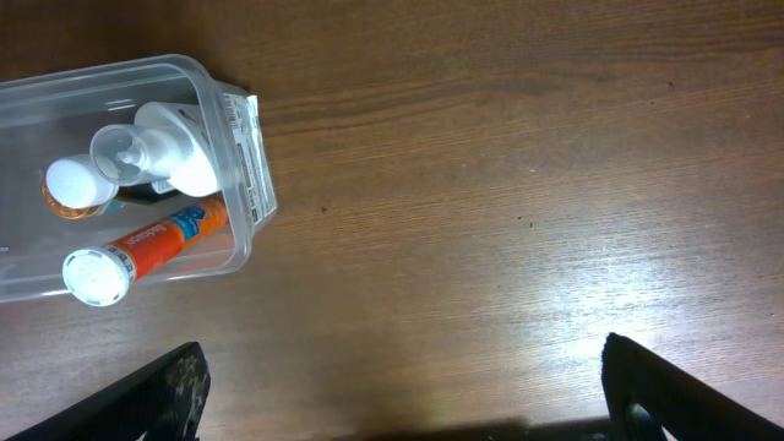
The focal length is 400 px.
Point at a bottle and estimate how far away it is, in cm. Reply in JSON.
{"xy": [151, 151], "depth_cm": 20.5}
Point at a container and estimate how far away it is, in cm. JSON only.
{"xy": [107, 102], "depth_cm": 32.7}
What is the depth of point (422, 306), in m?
0.359
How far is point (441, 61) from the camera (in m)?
0.306
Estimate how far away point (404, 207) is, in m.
0.337
